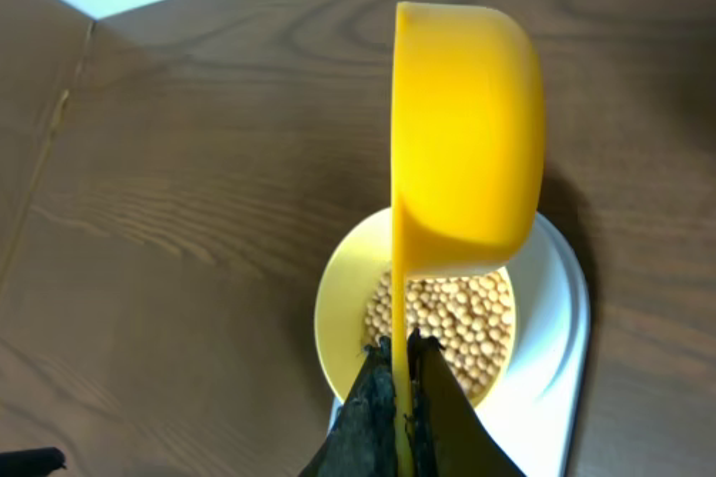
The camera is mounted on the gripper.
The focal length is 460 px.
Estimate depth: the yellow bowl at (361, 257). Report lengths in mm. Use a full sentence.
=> The yellow bowl at (361, 257) sits 281 mm from the camera.
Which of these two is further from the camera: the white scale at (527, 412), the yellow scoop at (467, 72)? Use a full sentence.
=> Of the two, the white scale at (527, 412) and the yellow scoop at (467, 72), the farther is the white scale.
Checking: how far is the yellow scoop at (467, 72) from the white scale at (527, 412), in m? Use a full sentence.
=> Measured in 3D, the distance from the yellow scoop at (467, 72) to the white scale at (527, 412) is 0.218 m.
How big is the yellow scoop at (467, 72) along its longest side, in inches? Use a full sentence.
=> From one end to the other, the yellow scoop at (467, 72) is roughly 2.4 in.
